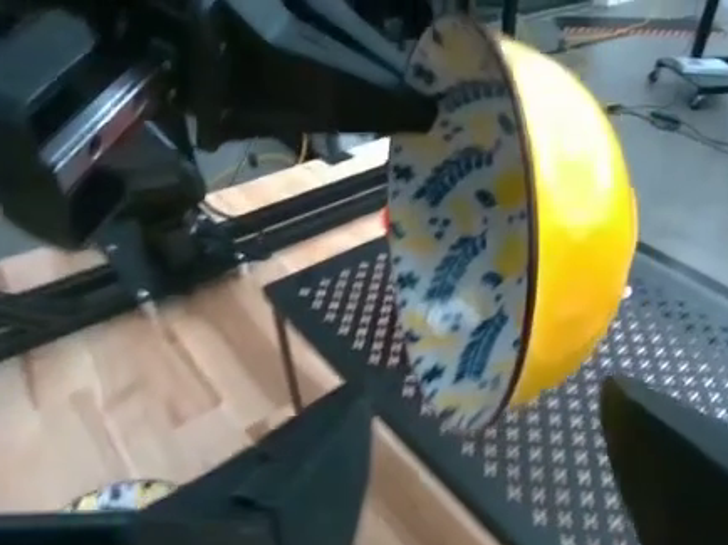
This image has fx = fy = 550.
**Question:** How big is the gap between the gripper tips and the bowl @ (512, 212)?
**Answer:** Roughly 10.7 centimeters.

